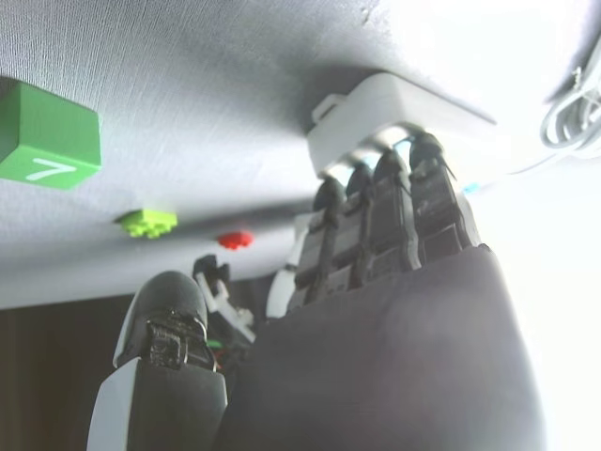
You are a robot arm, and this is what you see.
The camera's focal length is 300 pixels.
In camera coordinates, pixel (498, 45) has a depth of 155mm.
In this photo, of pixel (91, 155) and pixel (584, 46), the more distant one is pixel (584, 46).
Of pixel (49, 113) and pixel (114, 221), the camera is farther from pixel (114, 221).
